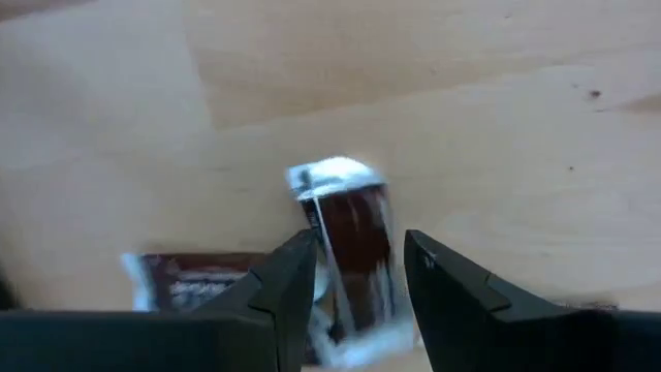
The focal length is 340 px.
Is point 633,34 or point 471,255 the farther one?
point 471,255

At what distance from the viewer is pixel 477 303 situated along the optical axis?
0.063m

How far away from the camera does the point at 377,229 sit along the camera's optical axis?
118 millimetres

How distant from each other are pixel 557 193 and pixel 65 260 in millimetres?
190

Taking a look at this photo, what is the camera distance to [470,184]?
116mm

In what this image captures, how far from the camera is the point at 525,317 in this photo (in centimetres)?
5.7

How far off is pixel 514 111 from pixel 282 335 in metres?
0.096

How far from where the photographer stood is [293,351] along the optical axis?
2.93 inches

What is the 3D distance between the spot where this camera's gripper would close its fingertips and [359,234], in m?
0.008

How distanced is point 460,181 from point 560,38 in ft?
0.168

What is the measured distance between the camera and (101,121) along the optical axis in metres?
0.113

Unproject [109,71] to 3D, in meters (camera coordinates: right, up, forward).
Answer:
(-0.072, 0.038, 0.106)

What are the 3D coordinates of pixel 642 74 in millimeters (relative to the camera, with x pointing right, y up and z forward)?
(95, 35, 101)

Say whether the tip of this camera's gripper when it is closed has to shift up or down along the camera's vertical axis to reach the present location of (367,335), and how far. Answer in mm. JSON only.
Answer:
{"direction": "down", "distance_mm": 38}

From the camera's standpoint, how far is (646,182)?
0.372 feet

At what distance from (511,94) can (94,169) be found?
0.476ft

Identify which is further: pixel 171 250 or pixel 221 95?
pixel 171 250

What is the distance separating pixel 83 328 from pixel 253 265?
0.093 metres

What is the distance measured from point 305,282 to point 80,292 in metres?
0.116

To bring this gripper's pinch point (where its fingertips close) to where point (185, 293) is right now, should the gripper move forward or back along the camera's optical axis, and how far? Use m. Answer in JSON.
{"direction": "forward", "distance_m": 0.019}

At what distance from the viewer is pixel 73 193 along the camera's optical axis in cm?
12.3

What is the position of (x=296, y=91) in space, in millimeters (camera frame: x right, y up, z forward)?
(-11, 31, 107)

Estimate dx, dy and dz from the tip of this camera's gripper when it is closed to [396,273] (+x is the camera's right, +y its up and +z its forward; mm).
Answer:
(14, -12, 15)

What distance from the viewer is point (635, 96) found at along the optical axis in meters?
0.103

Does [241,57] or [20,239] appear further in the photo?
[20,239]
